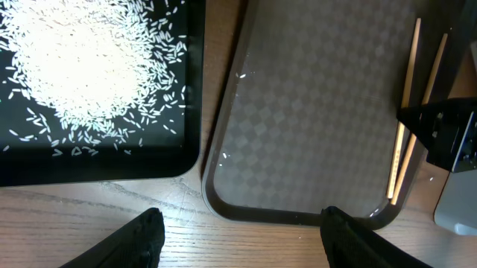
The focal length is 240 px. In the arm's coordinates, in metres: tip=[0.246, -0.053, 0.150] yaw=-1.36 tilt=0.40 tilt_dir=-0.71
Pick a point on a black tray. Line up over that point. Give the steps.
Black tray: at (256, 193)
Spot straight below the gripper: (189, 137)
Gap right in the image ~ 0.076 m
Gap up in the image ~ -0.076 m
Image right, in the arm's axes = (cos(yaw), sin(yaw)) = (cos(-1.36), sin(-1.36)) = (0.209, -0.978)
Image up, in the arm's axes = (-sin(yaw), cos(yaw)) = (0.978, 0.209)
Move = gap right * image right + gap up * image up = 0.076 * (0.209, -0.978) + (-0.076) * (0.978, 0.209) = (-0.058, -0.090) m
Target = tip + move = (0.246, -0.053) + (-0.058, -0.090) = (0.188, -0.143) m
Distance to move = sqrt((-0.058)**2 + (-0.090)**2) = 0.107 m
Lined up to begin with (within 0.02 m)? 0.107 >= 0.02, so no
